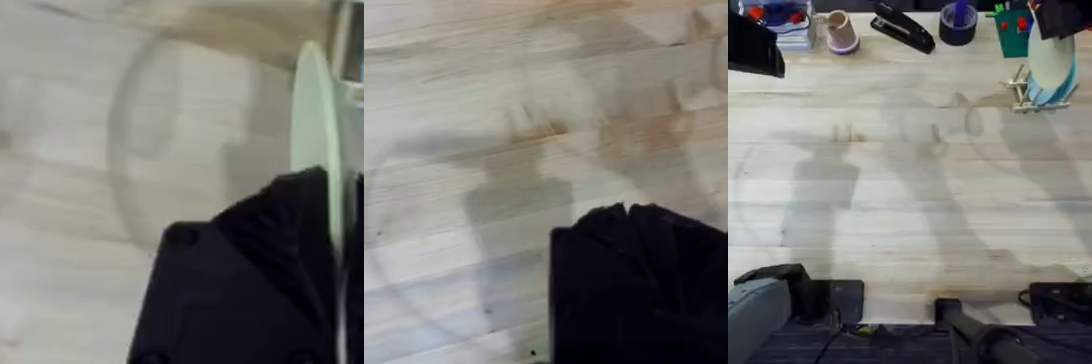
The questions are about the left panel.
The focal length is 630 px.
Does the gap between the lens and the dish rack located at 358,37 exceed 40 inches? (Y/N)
N.
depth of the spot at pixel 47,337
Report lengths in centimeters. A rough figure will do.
44 centimeters.
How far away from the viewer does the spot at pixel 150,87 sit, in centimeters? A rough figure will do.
42 centimeters.
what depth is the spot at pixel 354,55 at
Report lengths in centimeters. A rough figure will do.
40 centimeters.
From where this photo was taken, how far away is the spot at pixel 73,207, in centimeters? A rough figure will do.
43 centimeters.
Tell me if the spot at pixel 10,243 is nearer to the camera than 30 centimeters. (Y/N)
N.
